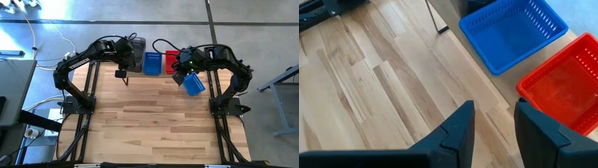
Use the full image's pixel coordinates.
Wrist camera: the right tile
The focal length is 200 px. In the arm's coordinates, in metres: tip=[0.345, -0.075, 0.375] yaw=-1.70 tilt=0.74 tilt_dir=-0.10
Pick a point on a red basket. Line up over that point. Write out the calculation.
Red basket: at (578, 86)
Going straight down, the gripper lands at: (485, 143)
Error right in the picture ≈ 0.164 m
Error up in the picture ≈ 0.090 m
Picture right, in the arm's axes = (cos(yaw), sin(yaw)) = (cos(-1.70), sin(-1.70)) = (-0.129, -0.992)
Picture up, in the arm's axes = (-sin(yaw), cos(yaw)) = (0.992, -0.129)
Move = error right × picture right + error up × picture up = 0.164 × (-0.129, -0.992) + 0.090 × (0.992, -0.129) = (0.068, -0.174) m
New position = tip + move = (0.345, -0.075) + (0.068, -0.174) = (0.413, -0.249) m
Length of the move = √(0.068² + (-0.174)²) = 0.187 m
Already lined up (within 0.02 m)? 0.187 ≥ 0.02, so no
